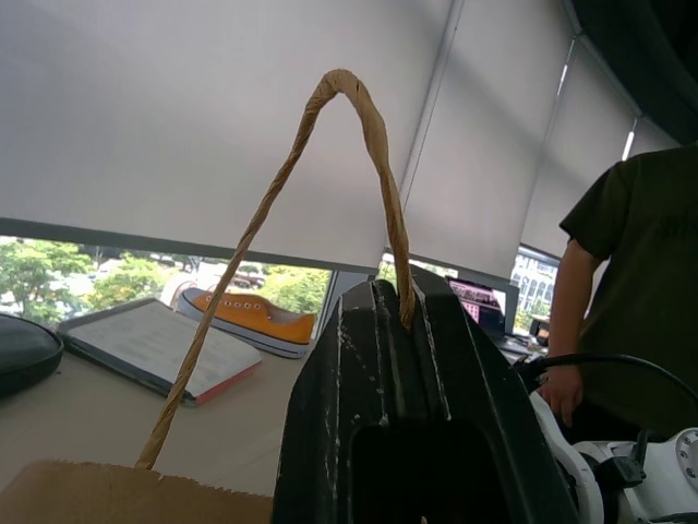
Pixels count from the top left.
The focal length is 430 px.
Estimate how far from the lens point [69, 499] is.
7.8 centimetres

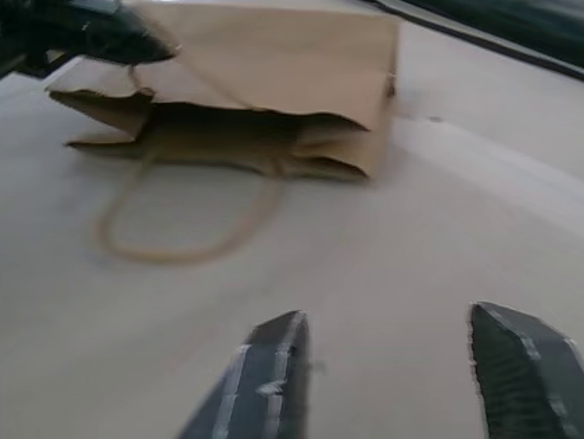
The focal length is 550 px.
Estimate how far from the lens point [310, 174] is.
32.9 centimetres

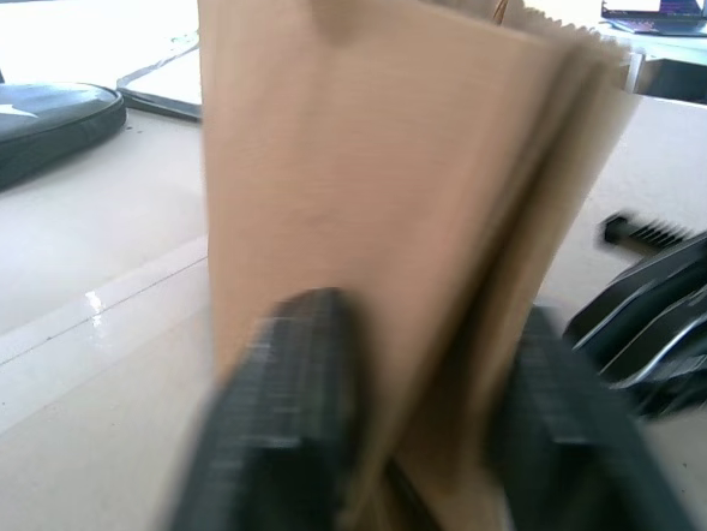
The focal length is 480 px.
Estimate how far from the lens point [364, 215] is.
8.3 centimetres

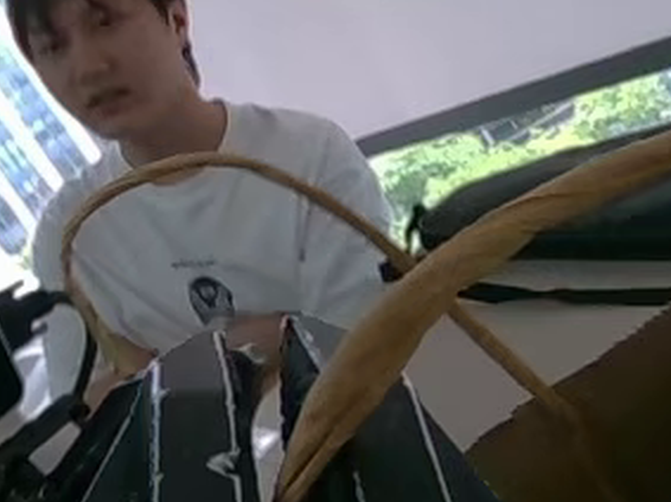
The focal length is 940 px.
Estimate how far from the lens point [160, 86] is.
90.3 centimetres

